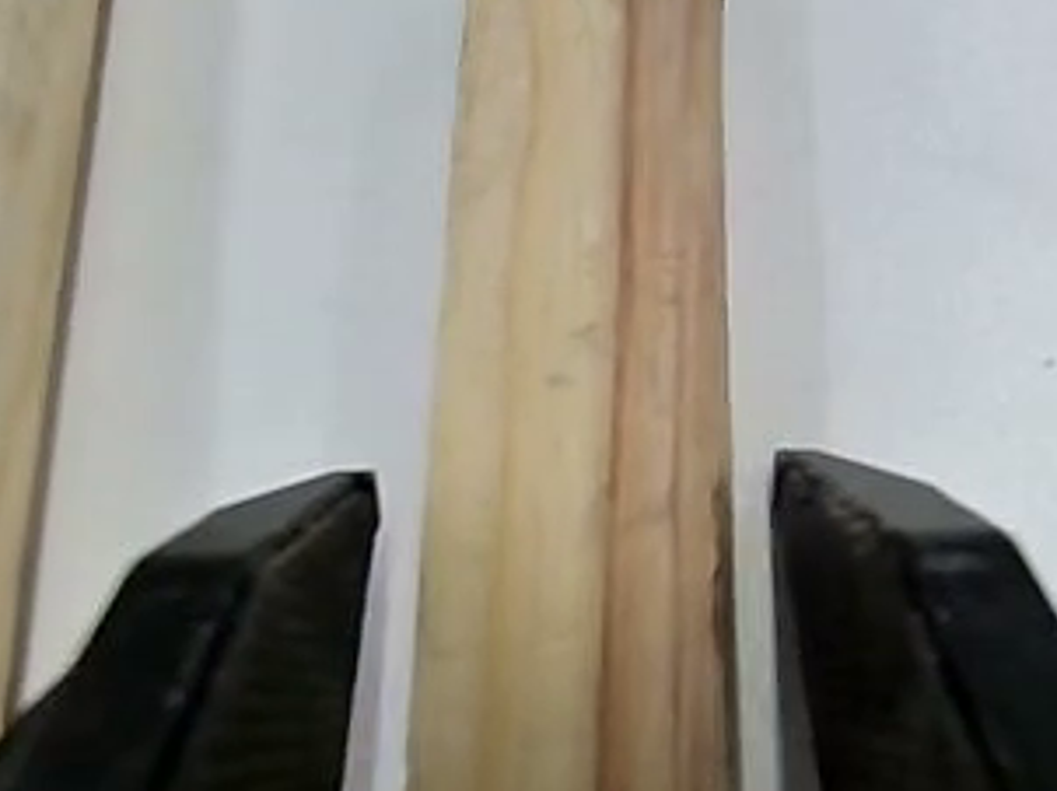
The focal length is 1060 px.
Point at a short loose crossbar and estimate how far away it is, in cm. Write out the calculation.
Pixel: (572, 295)
Edges: (425, 507), (729, 507)
Size in pixels = 729 - 425 = 304 px
True size ≈ 2.7 cm
Distance = focal length · true size / size in pixels = 1060 · 2.7 / 304 = 9.4 cm
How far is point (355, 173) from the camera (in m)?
0.128
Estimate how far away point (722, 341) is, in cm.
10.2
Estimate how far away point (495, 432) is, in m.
0.098
